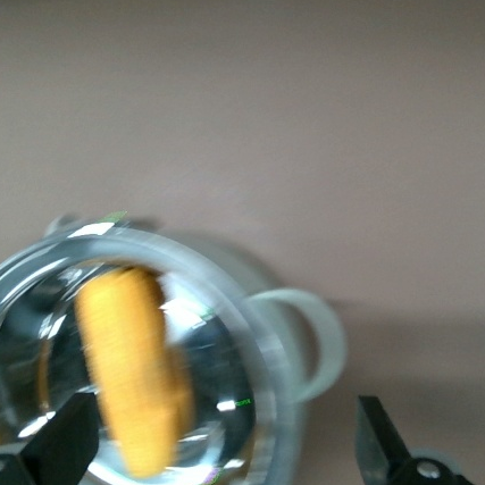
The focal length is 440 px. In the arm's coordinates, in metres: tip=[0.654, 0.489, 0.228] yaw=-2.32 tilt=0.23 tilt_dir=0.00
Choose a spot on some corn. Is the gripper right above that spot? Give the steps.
Corn: pixel (126, 369)
Where the gripper would land: (265, 355)
Gap right in the picture ≈ -0.098 m
Gap up in the picture ≈ -0.016 m
Picture right, in the arm's axes = (cos(yaw), sin(yaw)) = (cos(-2.32), sin(-2.32)) = (-0.681, -0.732)
Picture up, in the arm's axes = (-sin(yaw), cos(yaw)) = (0.732, -0.681)
Move = gap right * picture right + gap up * picture up = -0.098 * (-0.681, -0.732) + (-0.016) * (0.732, -0.681) = (0.055, 0.083) m
New position = tip + move = (0.654, 0.489) + (0.055, 0.083) = (0.709, 0.572) m
Length of the move = sqrt(0.055^2 + 0.083^2) = 0.100 m
Lined up (within 0.02 m)? 0.100 >= 0.02, so no
